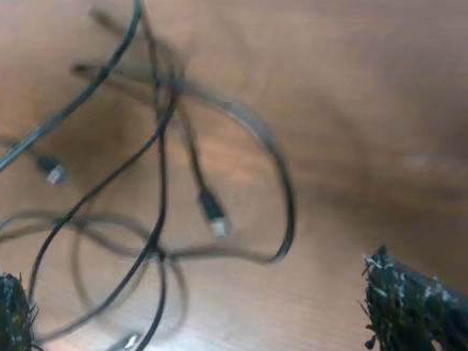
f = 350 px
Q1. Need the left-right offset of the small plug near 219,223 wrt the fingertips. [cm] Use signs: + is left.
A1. -3

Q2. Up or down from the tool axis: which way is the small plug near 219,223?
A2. down

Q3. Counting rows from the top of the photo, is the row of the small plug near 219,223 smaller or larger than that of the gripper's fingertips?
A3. smaller

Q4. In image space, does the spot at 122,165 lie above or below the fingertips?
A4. above

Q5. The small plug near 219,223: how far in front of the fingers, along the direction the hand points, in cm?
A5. 18

